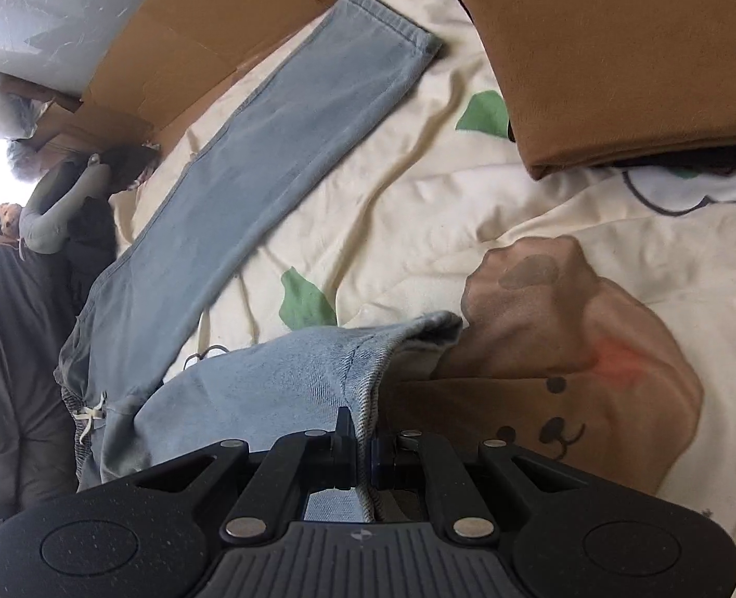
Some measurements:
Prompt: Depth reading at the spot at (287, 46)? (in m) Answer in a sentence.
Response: Along the camera's viewing axis, the spot at (287, 46) is 0.447 m out.

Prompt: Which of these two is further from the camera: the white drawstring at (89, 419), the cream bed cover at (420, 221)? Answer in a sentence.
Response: Between the white drawstring at (89, 419) and the cream bed cover at (420, 221), the more distant from the lens is the white drawstring.

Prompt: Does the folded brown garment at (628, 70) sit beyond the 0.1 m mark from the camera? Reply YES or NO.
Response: YES.

